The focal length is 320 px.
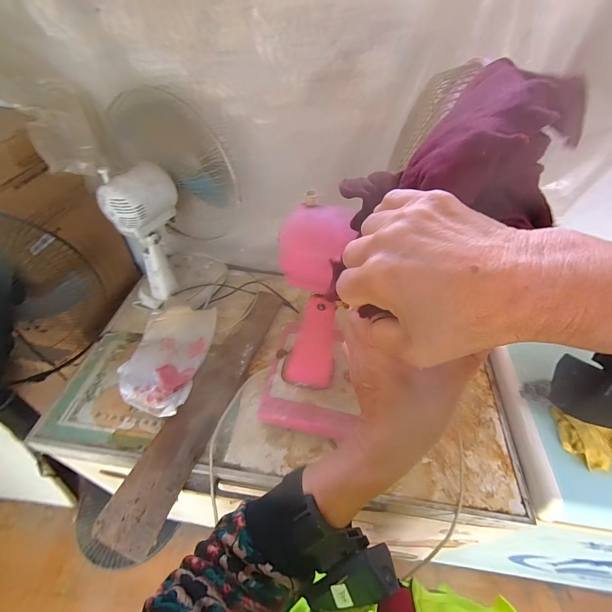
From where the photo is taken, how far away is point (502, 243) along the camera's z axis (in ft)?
0.519

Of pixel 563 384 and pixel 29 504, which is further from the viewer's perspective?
pixel 29 504

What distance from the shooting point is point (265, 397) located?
0.636 meters

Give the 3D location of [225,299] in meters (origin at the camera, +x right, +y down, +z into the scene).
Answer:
(-0.212, -0.016, 0.836)

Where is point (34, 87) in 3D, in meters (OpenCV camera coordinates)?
(-0.604, -0.487, 0.707)

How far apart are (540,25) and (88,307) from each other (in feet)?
3.410

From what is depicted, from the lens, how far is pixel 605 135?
0.666 metres

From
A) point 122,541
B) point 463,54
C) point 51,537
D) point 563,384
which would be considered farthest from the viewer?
point 51,537

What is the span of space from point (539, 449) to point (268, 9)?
0.969 m

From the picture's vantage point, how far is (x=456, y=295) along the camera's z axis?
15.5 centimetres

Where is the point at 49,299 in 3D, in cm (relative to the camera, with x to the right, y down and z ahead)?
(-59.7, -1.6, 73.9)

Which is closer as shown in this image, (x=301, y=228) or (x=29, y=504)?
(x=301, y=228)

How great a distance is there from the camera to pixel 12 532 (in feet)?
3.715

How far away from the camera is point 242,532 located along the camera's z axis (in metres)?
0.247

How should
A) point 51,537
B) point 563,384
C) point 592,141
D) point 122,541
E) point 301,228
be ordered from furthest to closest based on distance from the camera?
point 51,537 → point 592,141 → point 122,541 → point 301,228 → point 563,384

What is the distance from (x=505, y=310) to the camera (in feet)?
0.488

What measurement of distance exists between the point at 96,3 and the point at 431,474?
1.082 meters

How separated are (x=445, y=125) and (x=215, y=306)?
0.688 meters

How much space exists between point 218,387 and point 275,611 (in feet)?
1.487

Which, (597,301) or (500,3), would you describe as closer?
(597,301)

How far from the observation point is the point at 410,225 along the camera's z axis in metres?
0.168

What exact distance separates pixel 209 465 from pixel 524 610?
1398 mm

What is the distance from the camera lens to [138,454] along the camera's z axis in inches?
23.77
